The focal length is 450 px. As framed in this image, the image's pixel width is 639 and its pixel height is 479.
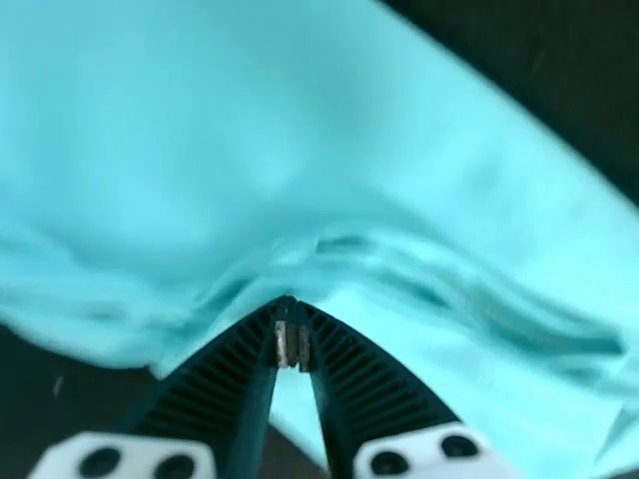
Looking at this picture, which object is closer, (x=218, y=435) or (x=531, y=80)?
(x=218, y=435)

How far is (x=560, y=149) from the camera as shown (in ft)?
0.45

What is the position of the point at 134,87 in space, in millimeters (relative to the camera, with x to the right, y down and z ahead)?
(-58, -45, 134)

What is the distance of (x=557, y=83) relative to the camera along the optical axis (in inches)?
5.05

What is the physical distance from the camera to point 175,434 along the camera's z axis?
0.263 ft

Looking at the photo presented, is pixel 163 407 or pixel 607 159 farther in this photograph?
pixel 607 159

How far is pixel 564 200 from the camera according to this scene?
142mm

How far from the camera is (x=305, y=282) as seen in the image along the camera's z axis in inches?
5.89

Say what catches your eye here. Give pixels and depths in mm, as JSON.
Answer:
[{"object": "teal shirt", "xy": [301, 150], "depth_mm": 141}]

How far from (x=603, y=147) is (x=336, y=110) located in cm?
8.1

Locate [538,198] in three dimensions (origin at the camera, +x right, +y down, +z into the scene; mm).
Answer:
(66, -13, 142)

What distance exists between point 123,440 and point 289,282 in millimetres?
80

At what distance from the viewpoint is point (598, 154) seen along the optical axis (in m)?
0.14

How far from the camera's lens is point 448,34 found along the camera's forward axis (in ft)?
0.41

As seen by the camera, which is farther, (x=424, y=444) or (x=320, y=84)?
(x=320, y=84)

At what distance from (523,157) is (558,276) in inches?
1.59

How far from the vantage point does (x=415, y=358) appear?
0.16m

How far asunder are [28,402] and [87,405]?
0.074 feet
